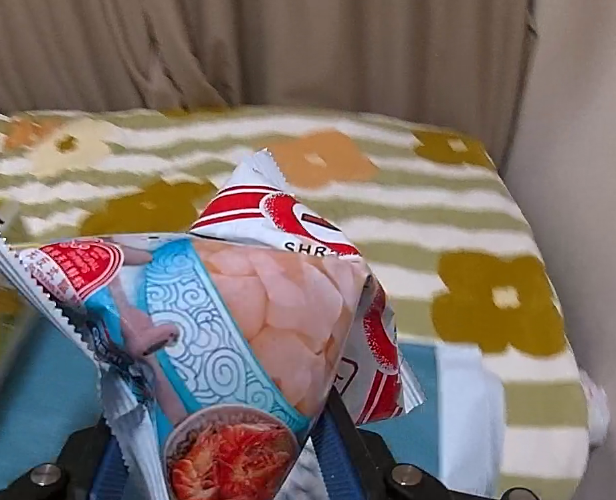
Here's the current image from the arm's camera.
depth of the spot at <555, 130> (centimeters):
88.9
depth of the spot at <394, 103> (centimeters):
121.9
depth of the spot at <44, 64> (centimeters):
114.0
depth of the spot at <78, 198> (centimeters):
80.9
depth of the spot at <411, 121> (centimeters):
124.9
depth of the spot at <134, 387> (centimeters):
7.7
